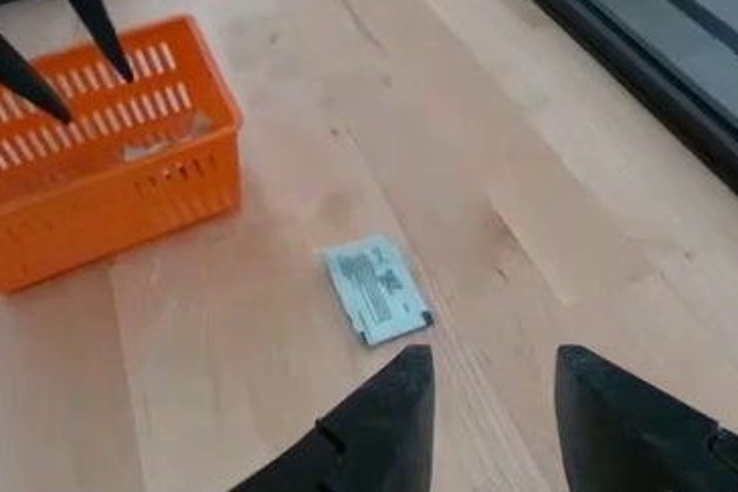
Would the orange bin at pixel x=23, y=171 be cut away before the middle if you cropped the photo bit by bit from its right side?
no
Where should a highlight box go to cover the orange bin at pixel x=23, y=171, left or right?
left
